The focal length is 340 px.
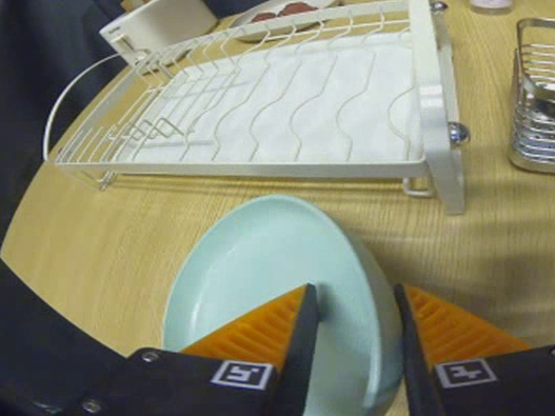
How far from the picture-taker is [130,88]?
0.537 metres

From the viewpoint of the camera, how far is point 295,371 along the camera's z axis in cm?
9.5

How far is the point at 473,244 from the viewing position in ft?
0.637

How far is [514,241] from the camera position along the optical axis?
18.2cm

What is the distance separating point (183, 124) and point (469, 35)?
33.8cm

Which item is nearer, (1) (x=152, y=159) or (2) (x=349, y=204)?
(2) (x=349, y=204)

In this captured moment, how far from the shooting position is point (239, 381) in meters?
0.078

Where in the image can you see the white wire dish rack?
(283, 97)

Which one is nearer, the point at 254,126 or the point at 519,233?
the point at 519,233

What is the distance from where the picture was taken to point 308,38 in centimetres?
38.4

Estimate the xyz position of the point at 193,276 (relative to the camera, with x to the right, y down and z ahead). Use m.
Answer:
(-0.061, 0.056, 0.237)

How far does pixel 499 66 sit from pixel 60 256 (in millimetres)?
564

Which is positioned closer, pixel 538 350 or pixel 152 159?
pixel 538 350

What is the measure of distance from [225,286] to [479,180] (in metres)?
0.194

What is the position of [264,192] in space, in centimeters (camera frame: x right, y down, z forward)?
(-1.1, -1.5, 28.5)

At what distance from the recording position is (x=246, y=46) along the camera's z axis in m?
0.455

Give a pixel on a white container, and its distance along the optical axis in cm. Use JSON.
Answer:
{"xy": [162, 23], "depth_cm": 48.6}

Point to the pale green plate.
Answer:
(262, 265)

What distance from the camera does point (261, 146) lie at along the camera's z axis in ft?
1.021

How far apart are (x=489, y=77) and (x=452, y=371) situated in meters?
0.286
